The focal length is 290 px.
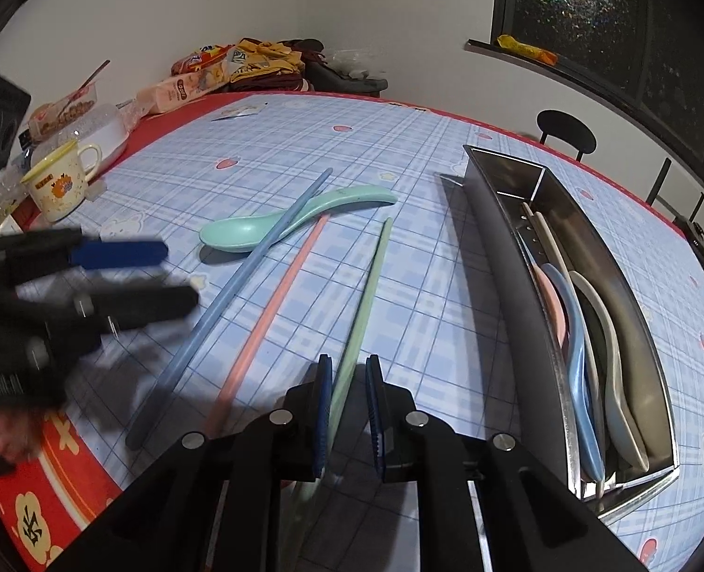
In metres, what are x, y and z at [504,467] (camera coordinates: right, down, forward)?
(0.039, 0.046, 0.055)

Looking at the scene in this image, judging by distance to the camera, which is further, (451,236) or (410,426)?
(451,236)

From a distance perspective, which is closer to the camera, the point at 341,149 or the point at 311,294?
the point at 311,294

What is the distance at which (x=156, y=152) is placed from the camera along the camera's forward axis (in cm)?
32.4

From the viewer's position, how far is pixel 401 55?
90.8 cm

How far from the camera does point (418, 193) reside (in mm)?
241

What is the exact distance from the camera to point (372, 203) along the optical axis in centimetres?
22.5

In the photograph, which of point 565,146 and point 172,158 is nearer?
point 172,158

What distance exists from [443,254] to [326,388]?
0.129 meters

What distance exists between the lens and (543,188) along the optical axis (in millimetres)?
229

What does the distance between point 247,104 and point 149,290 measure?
53.8 cm

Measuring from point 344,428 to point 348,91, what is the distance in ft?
3.517

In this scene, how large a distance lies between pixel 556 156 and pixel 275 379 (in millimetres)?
551

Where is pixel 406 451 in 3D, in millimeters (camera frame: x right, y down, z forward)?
(15, 46, 70)

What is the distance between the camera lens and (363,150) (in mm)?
297

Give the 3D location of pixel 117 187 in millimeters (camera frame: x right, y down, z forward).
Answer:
(-300, -128, 262)

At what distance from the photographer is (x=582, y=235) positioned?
0.565ft

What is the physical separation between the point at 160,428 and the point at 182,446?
0.226 feet

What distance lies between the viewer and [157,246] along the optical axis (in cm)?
13.6

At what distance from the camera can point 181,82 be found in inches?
20.17

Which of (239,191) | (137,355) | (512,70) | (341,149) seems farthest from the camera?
(512,70)

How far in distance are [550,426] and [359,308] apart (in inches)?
4.47

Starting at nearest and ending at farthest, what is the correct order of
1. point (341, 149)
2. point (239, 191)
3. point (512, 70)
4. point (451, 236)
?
point (451, 236) → point (239, 191) → point (341, 149) → point (512, 70)
